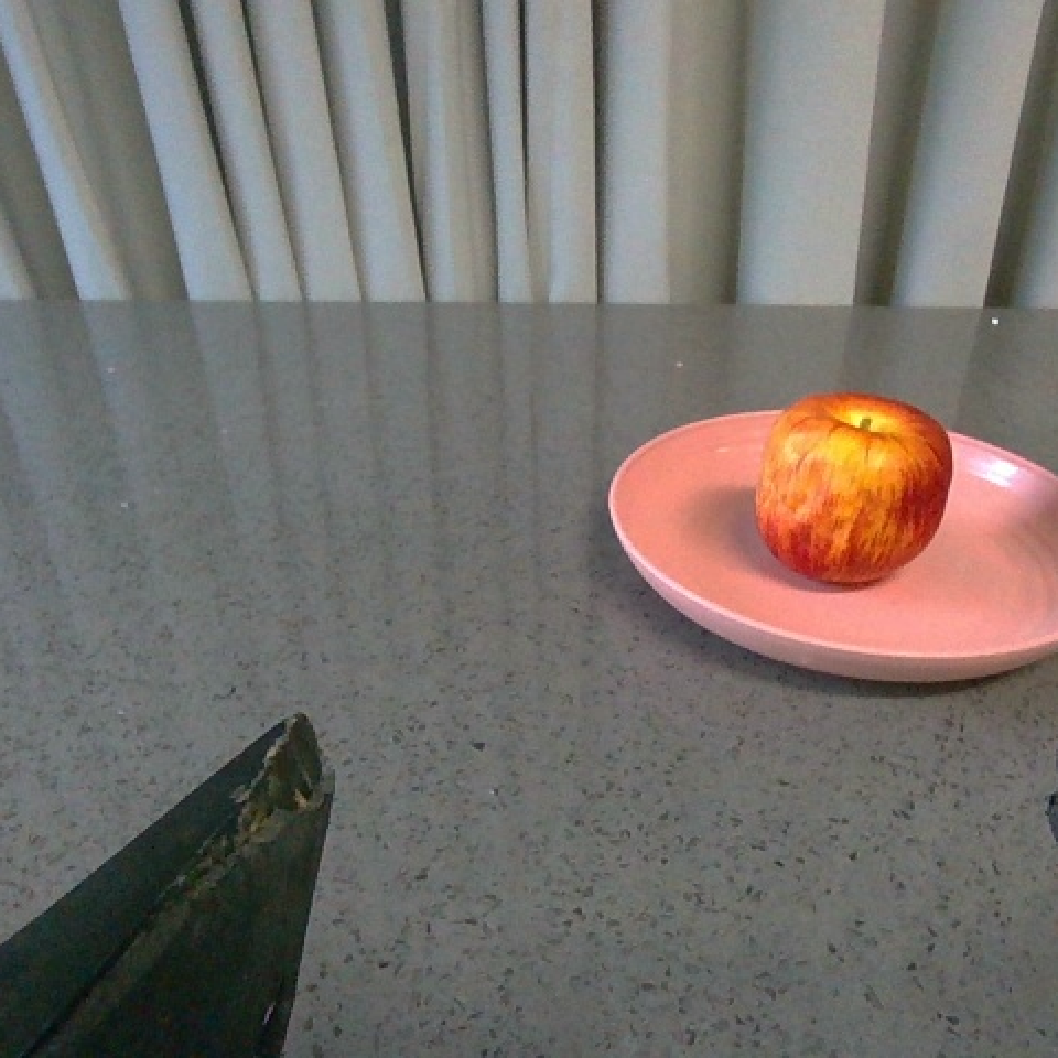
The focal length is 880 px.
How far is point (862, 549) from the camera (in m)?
0.311
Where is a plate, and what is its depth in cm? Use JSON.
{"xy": [1023, 567], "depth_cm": 34.6}
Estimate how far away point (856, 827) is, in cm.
23.7
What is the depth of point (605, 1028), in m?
0.188
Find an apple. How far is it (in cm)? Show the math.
Position in the image: (856, 463)
Endpoints: (834, 582), (871, 396)
Span in the image = √((871 − 834)² + (582 − 396)²) = 190 px
Real span ≈ 7.1 cm
Depth = focal length × real span / span in the image = 880 × 7.1 / 190 = 32.9 cm
